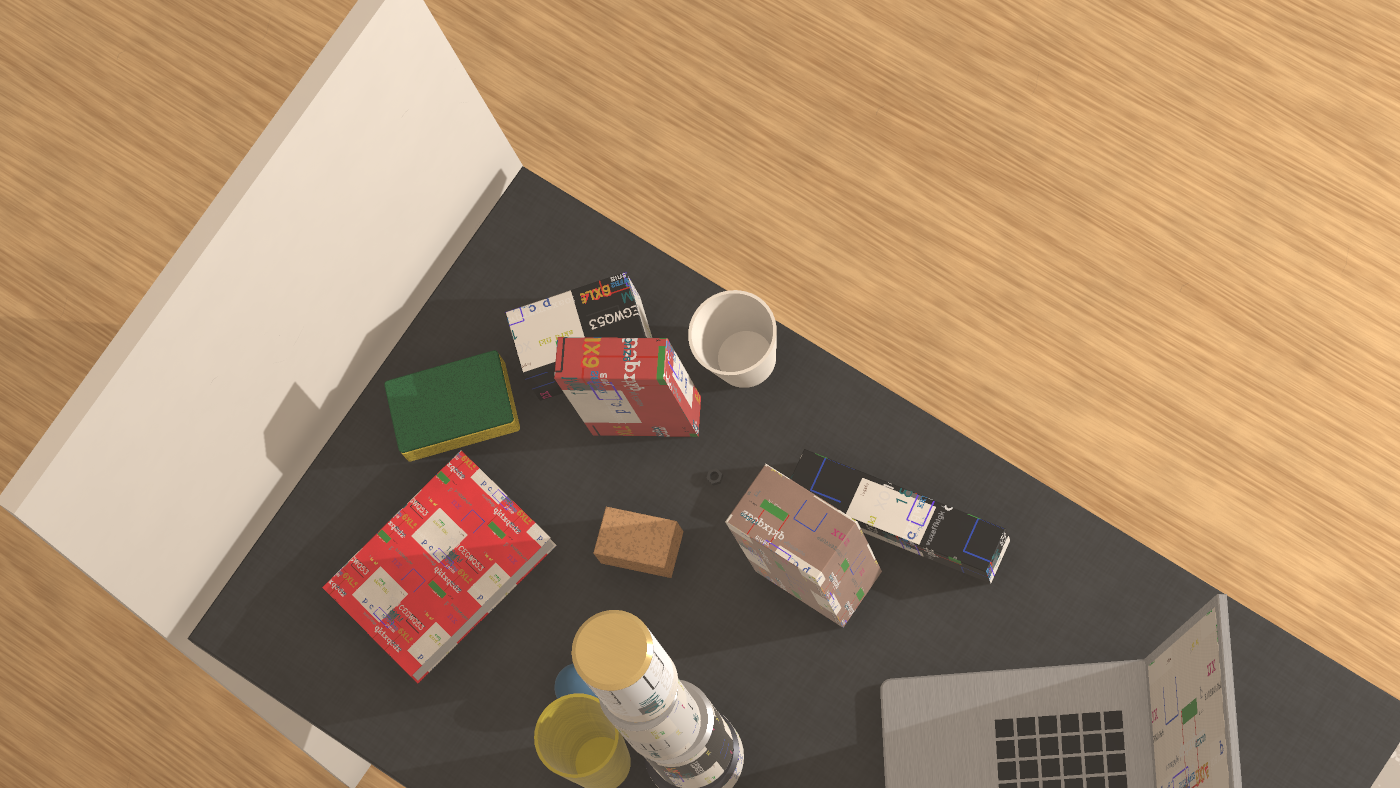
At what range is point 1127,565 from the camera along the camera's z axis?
11.550ft

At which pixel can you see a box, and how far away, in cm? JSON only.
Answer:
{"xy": [628, 386], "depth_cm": 348.8}

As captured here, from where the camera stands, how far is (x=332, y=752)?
164.94 inches

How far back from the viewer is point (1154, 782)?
3.445 meters

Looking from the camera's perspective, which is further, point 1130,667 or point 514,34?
point 514,34

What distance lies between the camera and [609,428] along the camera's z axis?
361.7cm

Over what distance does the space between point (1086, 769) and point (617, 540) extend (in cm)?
46.6

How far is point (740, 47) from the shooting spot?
4488 mm

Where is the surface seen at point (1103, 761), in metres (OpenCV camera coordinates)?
(0.349, 0.318, 3.459)

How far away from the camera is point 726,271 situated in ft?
14.470

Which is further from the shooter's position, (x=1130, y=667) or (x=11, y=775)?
(x=11, y=775)

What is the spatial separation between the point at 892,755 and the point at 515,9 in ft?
4.437

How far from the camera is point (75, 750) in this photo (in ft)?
14.346

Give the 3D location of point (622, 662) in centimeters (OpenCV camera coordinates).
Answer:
(-6.1, 21.3, 316.6)

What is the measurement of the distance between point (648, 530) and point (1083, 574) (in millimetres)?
389

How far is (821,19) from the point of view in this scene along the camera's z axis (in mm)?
4481

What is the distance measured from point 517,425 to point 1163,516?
896 mm

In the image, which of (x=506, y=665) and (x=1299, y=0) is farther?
(x=1299, y=0)
